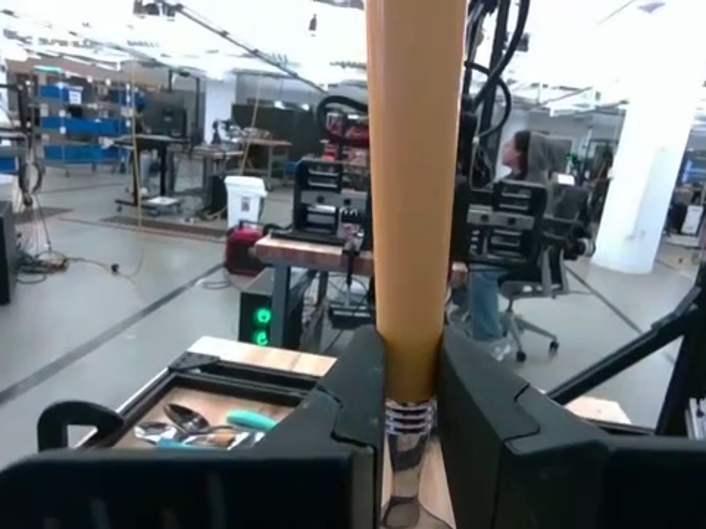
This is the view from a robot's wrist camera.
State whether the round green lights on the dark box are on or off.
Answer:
On, glowing green
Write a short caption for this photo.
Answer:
A black gripper holds a utensil with an orange handle upright in a busy robotics workshop.
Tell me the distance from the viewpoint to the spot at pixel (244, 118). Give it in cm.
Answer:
Approximately 526cm.
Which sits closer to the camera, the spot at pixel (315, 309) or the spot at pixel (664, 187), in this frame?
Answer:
Should be the spot at pixel (315, 309).
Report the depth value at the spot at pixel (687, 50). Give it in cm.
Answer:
About 441cm.
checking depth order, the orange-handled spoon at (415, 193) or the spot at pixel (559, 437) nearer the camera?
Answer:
The spot at pixel (559, 437), by the look of it.
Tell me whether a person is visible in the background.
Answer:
Yes, someone is sitting in the background on the right.
